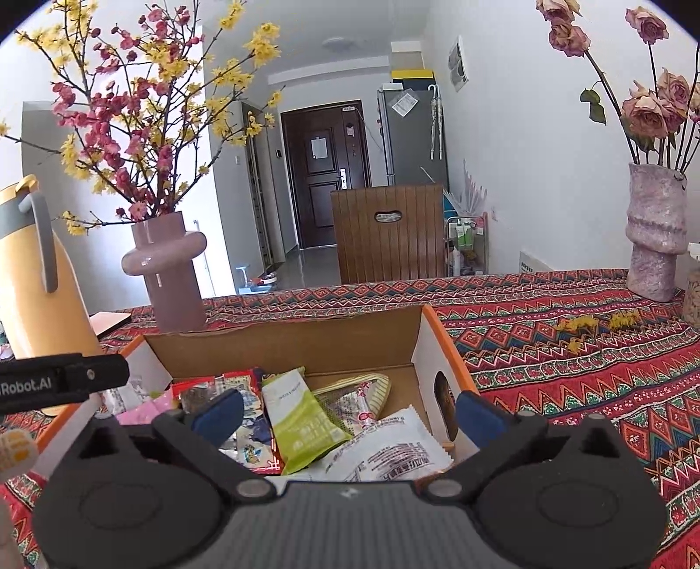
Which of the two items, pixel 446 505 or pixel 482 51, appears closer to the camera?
pixel 446 505

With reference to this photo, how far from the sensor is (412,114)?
8.126 ft

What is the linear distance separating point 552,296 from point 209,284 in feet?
9.343

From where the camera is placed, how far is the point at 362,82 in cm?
356.1

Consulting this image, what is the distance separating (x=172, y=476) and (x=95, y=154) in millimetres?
440

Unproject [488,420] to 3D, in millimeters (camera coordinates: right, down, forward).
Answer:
(45, 34, 96)

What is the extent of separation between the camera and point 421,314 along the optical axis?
0.313 m

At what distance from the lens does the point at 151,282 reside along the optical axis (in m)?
0.443

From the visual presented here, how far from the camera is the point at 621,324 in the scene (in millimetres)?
332

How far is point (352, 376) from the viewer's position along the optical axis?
328mm

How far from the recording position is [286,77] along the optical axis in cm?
346.9

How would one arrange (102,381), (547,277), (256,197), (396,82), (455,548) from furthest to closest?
(256,197), (396,82), (547,277), (102,381), (455,548)

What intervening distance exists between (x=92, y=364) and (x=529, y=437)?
0.605 feet

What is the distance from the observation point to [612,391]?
23.7 cm

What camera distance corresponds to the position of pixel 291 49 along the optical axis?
9.331ft

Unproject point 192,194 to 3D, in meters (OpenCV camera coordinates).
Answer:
(-1.373, -1.048, 2.446)

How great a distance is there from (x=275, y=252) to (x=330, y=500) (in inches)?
155.50

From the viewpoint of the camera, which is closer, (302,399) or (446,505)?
(446,505)

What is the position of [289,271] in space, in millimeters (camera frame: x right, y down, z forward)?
(-698, -507, 3666)

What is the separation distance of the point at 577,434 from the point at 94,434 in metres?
0.127

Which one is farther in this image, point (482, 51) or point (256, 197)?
point (256, 197)

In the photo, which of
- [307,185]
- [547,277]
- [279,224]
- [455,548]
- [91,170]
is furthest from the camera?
[307,185]

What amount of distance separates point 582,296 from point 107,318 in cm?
97.5
